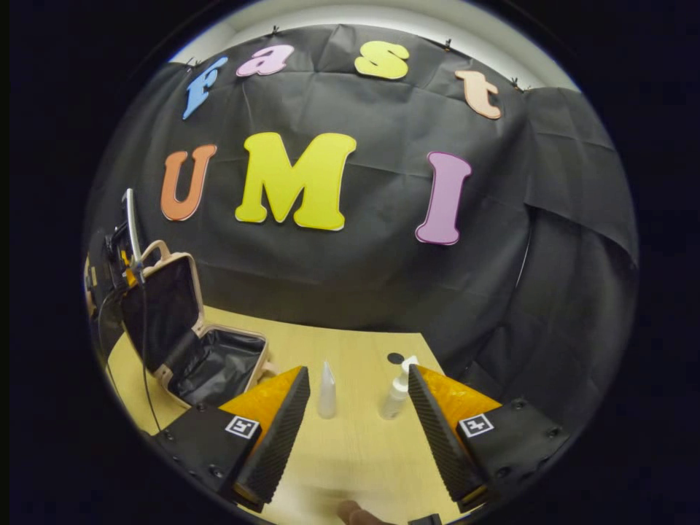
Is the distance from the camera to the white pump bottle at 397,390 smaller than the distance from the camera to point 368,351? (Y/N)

Y

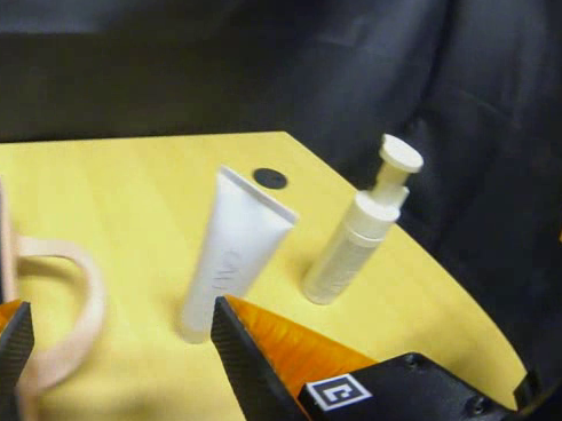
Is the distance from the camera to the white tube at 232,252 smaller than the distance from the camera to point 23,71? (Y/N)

Y

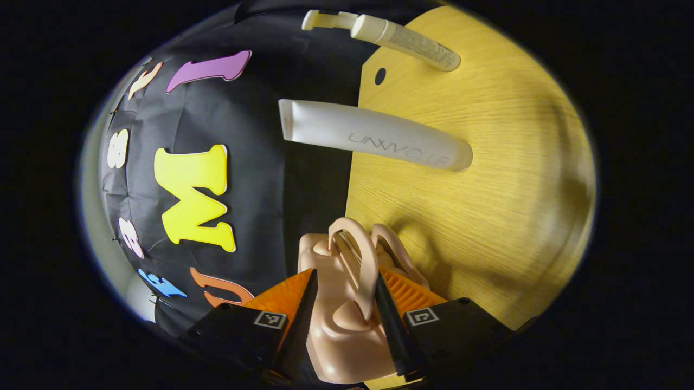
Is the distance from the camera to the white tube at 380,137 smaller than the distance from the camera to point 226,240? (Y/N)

Y

